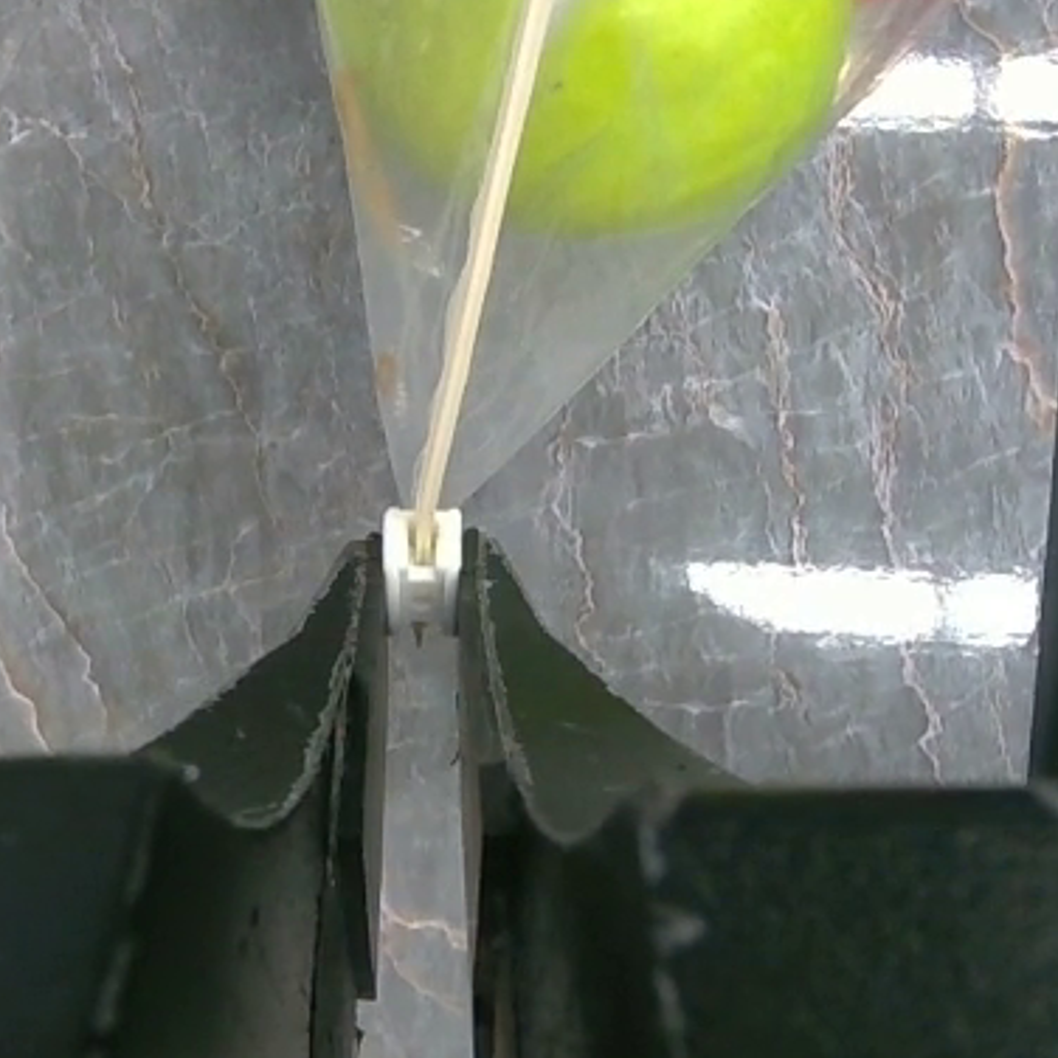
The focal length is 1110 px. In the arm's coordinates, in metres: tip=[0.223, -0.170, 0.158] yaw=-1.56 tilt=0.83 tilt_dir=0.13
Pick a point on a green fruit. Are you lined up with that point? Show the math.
Green fruit: at (699, 29)
Spot straight below the gripper: (506, 468)
Error right in the image ≈ 0.035 m
Error up in the image ≈ 0.065 m
Image right, in the arm's axes = (cos(yaw), sin(yaw)) = (cos(-1.56), sin(-1.56)) = (0.011, -1.000)
Image up, in the arm's axes = (-sin(yaw), cos(yaw)) = (1.000, 0.011)
Move = error right * image right + error up * image up = 0.035 * (0.011, -1.000) + 0.065 * (1.000, 0.011) = (0.065, -0.034) m
Target = tip + move = (0.223, -0.170) + (0.065, -0.034) = (0.288, -0.204) m
Length of the move = sqrt(0.065^2 + (-0.034)^2) = 0.073 m
Lined up (within 0.02 m)? 0.073 >= 0.02, so no
